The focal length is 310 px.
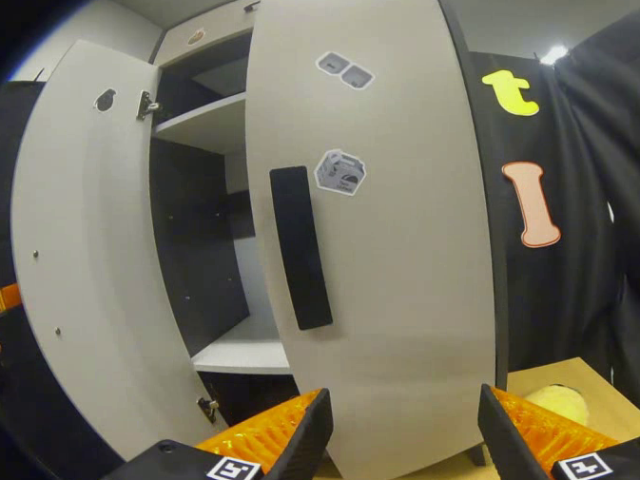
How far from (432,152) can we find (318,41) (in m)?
0.216

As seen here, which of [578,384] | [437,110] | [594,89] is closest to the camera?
[437,110]

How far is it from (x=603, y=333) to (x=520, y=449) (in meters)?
1.118

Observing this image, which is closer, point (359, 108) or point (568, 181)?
point (359, 108)

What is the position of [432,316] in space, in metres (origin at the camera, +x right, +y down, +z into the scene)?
(0.124, 0.097, 0.313)

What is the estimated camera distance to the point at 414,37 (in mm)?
296

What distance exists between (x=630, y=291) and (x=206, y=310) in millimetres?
1265

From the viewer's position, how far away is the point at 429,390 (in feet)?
1.046

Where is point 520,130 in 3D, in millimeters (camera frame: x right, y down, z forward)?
(662, -462, 829)

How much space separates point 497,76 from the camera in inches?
35.27

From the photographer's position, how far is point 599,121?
25.53 inches

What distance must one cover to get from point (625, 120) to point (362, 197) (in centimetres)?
99.3

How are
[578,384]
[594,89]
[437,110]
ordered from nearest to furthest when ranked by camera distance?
1. [437,110]
2. [578,384]
3. [594,89]

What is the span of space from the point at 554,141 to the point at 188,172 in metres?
1.147

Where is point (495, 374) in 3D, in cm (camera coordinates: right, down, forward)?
(22.6, 20.7, 31.7)

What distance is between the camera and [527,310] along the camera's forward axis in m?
0.742

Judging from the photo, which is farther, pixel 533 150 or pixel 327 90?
pixel 533 150

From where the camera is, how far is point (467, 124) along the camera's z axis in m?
0.297

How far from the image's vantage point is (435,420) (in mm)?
322

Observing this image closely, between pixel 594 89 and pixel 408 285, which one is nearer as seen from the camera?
pixel 408 285

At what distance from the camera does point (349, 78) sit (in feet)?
0.984

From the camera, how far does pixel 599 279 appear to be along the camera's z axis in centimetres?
68.0

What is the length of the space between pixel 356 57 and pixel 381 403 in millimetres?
475
